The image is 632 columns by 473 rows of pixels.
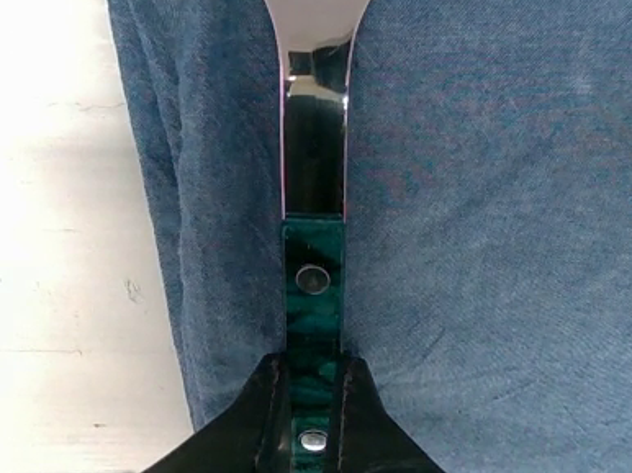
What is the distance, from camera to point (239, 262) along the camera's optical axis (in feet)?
0.453

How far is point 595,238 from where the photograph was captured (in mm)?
133

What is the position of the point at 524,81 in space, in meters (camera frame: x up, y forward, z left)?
(0.027, 0.115, -0.037)

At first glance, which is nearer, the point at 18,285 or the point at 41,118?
the point at 41,118

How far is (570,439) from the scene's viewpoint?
17.1cm

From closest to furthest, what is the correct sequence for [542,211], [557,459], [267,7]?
[267,7], [542,211], [557,459]

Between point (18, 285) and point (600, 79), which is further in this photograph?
point (18, 285)

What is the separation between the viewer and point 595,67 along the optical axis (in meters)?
0.113

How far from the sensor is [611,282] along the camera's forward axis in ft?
0.457

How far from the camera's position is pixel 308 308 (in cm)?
13.5

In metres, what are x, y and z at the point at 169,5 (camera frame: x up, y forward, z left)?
(0.038, 0.111, 0.024)

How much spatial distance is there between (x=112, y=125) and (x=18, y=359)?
0.241 ft

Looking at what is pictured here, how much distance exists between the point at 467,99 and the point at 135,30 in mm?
59

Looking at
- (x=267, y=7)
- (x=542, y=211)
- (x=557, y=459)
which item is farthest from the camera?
(x=557, y=459)

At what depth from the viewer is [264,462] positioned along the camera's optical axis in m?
0.083

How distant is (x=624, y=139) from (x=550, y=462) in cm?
10.1

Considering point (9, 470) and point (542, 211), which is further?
point (9, 470)

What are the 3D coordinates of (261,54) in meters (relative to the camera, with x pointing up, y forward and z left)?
(0.031, 0.114, 0.009)

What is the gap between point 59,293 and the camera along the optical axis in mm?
149

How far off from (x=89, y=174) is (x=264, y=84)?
0.041 m

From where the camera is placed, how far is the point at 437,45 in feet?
0.369

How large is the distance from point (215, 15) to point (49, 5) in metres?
0.028

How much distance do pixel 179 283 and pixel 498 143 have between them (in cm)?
7.5
